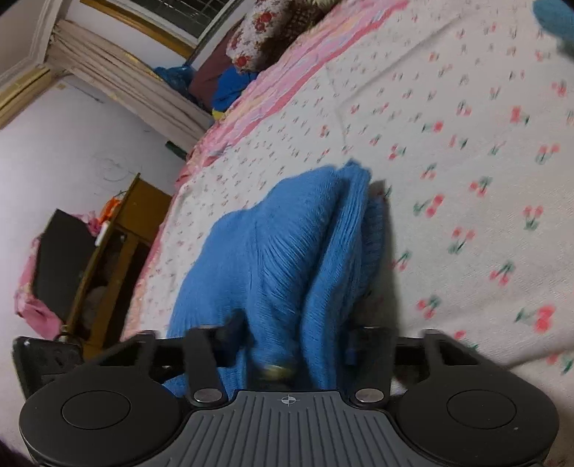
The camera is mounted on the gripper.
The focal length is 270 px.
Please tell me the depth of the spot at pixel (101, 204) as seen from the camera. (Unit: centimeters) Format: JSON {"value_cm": 169}
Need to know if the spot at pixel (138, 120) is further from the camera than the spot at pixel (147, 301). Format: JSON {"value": true}
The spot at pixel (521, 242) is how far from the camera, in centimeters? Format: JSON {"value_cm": 9}
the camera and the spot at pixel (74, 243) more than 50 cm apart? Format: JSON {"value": true}
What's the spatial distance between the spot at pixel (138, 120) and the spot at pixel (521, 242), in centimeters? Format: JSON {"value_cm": 276}
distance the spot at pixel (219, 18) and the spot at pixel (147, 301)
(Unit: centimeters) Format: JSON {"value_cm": 214}
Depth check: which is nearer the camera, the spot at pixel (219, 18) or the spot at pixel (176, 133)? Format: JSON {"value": "spot at pixel (219, 18)"}
